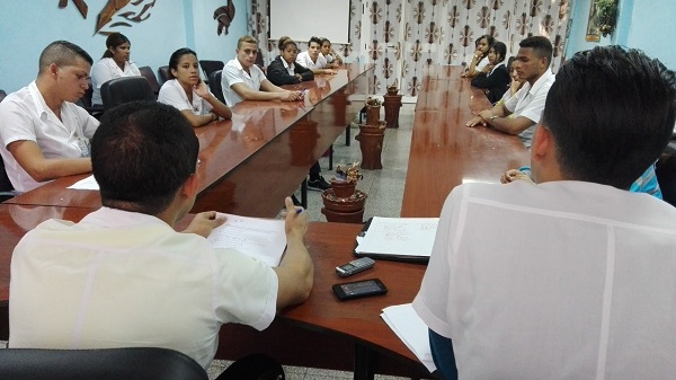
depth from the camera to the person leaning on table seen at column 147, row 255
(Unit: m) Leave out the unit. 1.30
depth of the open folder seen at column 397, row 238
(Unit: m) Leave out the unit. 1.89
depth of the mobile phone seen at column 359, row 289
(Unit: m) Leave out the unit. 1.64
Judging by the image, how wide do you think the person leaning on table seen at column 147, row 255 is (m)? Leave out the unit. 0.49
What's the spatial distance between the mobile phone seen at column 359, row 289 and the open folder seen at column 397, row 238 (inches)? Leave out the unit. 11
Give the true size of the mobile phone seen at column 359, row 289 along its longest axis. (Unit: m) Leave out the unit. 0.13
